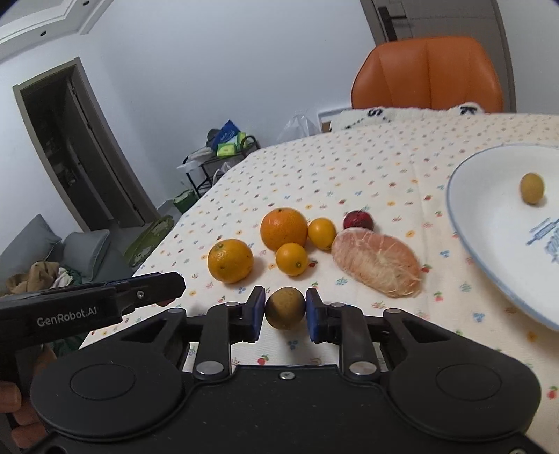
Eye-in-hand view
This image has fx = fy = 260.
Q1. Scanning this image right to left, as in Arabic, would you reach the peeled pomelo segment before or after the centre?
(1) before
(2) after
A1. (1) before

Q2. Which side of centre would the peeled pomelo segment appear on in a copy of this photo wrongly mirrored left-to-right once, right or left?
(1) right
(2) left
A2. (2) left

